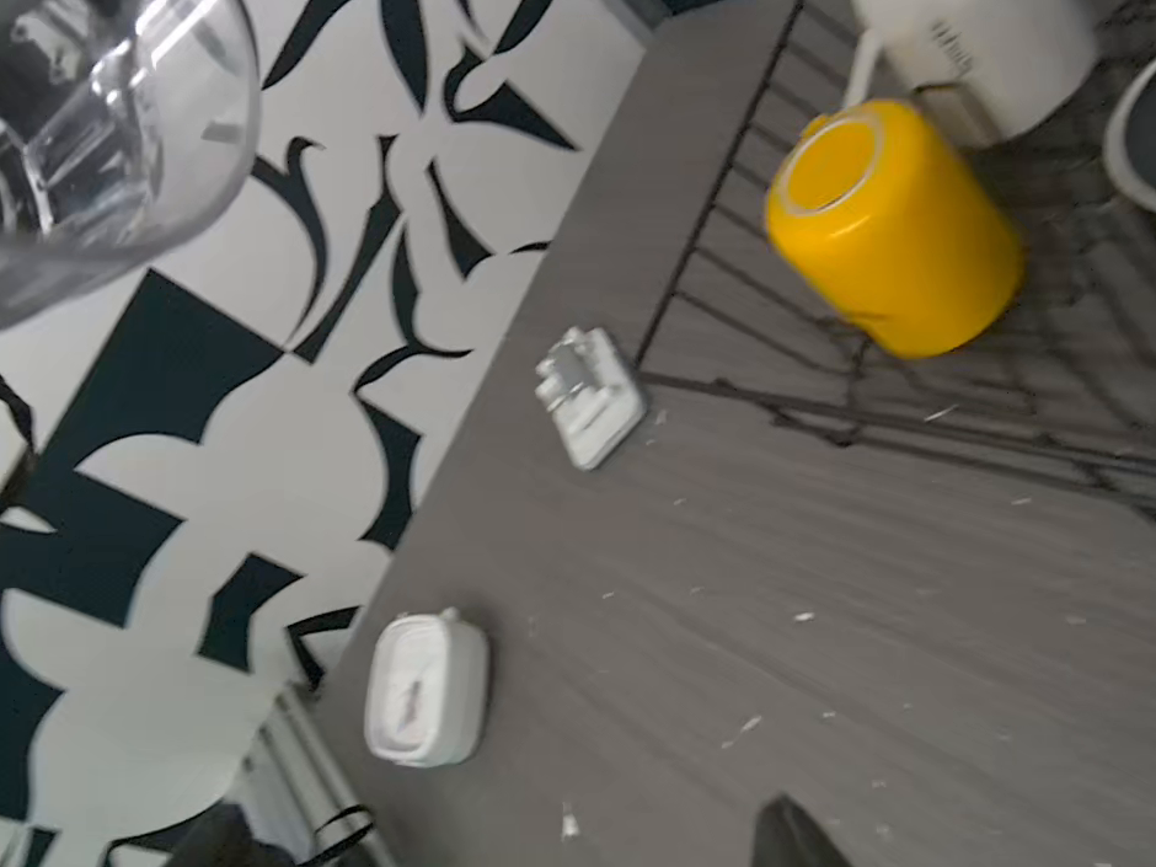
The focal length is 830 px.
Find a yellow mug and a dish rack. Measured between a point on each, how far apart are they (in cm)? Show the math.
Yellow mug: pixel (883, 220), depth ≈ 35.5 cm
Dish rack: pixel (1039, 410), depth ≈ 38.3 cm
Gap across the image ≈ 11.5 cm
Depth gap = 38.3 − 35.5 = 2.8 cm
Distance = √(gap across the image² + depth gap²) = √(11.5² + 2.8²) = 11.8 cm
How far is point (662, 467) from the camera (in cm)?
55.1
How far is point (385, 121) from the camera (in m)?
0.78
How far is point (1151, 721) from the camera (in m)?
0.30
